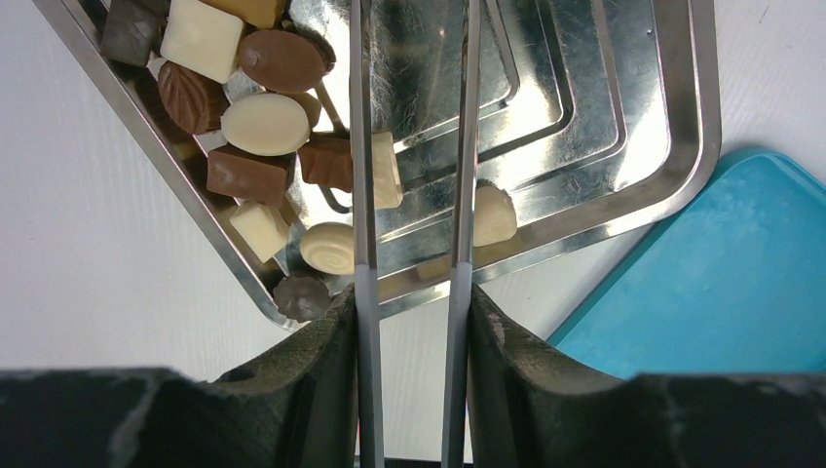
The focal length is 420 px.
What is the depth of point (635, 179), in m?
0.222
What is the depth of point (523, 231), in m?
0.232
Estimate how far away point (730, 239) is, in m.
0.238
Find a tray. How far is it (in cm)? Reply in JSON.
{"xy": [600, 117], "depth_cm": 20.7}
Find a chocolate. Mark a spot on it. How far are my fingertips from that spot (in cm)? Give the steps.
Where the fingertips would meet: at (414, 288), depth ~ 14.9 cm
Chocolate: at (247, 175), depth ~ 19.6 cm
Forward = object depth - fingertip depth = 19.6 - 14.9 = 4.7 cm
Right of the fingertips ~ -7.8 cm
Down from the fingertips ~ -4.6 cm
Total distance = sqrt(forward**2 + right**2 + down**2) = sqrt(4.7**2 + (-7.8)**2 + (-4.6)**2) = 10.2 cm
